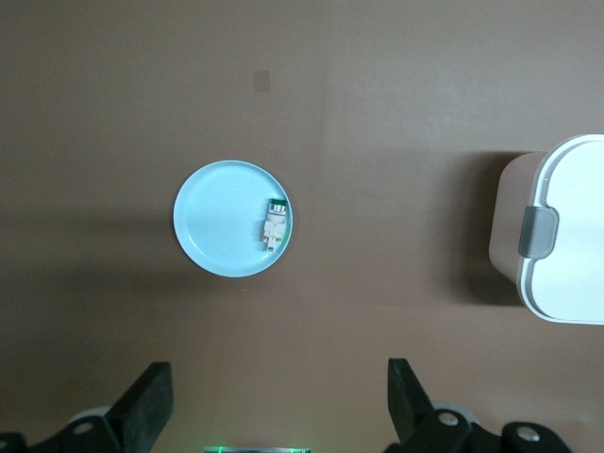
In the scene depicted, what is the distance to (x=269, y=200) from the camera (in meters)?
0.58

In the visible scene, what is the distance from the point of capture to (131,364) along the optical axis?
634 millimetres

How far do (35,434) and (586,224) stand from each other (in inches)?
36.90

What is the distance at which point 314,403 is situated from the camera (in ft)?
2.15

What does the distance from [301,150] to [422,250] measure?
0.26 metres

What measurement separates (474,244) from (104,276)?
0.61 meters

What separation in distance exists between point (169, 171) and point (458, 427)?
0.55m

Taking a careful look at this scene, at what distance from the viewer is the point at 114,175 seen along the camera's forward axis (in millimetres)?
568

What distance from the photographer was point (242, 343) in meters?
0.63

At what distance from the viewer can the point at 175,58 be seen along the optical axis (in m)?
0.54

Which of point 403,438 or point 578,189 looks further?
point 578,189

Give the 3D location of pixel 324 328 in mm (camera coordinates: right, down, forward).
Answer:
(33, 169, 628)

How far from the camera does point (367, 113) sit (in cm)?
55.7

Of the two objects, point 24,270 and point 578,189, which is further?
point 24,270

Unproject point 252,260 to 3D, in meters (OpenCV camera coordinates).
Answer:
(-0.085, 0.049, 0.596)

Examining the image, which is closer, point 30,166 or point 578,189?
point 578,189

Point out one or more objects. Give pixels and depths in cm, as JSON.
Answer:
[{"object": "plate", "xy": [223, 222], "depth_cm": 58.5}]

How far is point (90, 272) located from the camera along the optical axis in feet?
1.96
